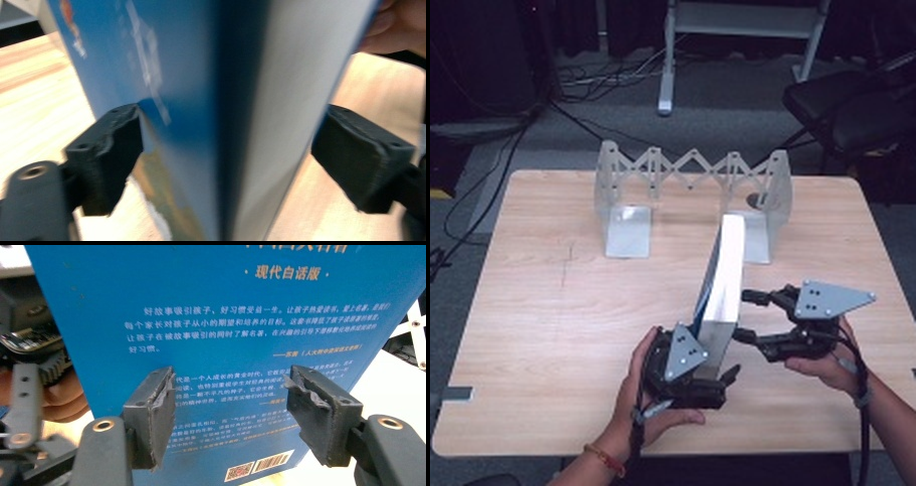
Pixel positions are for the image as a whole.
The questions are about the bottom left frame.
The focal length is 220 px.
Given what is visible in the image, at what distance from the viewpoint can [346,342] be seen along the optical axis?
0.401 ft

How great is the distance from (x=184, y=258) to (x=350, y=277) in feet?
0.244

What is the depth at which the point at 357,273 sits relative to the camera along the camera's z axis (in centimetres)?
9.6

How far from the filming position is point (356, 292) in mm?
102

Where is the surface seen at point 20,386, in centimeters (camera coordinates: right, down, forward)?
(-10.1, 1.1, 11.4)

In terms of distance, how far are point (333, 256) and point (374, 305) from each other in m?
0.041

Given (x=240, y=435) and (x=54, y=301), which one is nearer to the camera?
(x=54, y=301)

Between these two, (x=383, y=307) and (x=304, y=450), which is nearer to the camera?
(x=383, y=307)

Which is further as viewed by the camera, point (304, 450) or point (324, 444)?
point (304, 450)

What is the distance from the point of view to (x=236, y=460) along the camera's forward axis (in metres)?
0.180

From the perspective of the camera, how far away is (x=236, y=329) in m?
0.100

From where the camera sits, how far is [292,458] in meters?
0.206

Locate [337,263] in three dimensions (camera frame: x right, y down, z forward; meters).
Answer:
(0.053, -0.043, 0.091)

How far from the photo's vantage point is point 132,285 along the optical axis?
8.0cm

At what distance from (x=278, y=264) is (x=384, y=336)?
0.086 m

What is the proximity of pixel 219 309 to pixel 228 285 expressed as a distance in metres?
0.011

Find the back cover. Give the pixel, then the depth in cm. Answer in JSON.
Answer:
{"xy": [225, 335], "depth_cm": 10.2}

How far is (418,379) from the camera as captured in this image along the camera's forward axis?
36.8cm
